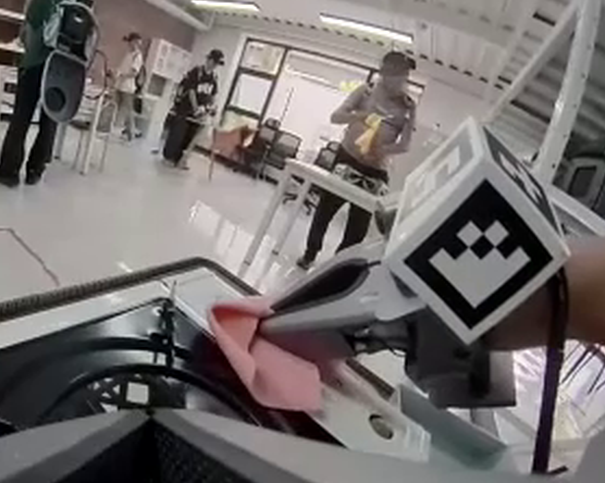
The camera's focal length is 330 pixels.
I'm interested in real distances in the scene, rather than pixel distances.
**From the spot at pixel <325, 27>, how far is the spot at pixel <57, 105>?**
Close to 463 cm.

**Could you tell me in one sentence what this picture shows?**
A gripper with a black-and-white patterned cube marker holds a piece of fabric over a dark surface, while several people stand in a bright room with tables and chairs behind it.

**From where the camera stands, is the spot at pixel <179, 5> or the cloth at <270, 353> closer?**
The cloth at <270, 353> sits closer.

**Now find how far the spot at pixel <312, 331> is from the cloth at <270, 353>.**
roughly 4 cm

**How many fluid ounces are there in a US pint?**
16 fluid ounces

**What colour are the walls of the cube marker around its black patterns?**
They are white.

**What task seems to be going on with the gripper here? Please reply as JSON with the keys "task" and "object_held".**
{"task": "apparently wiping a dark surface", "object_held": "pink cloth"}

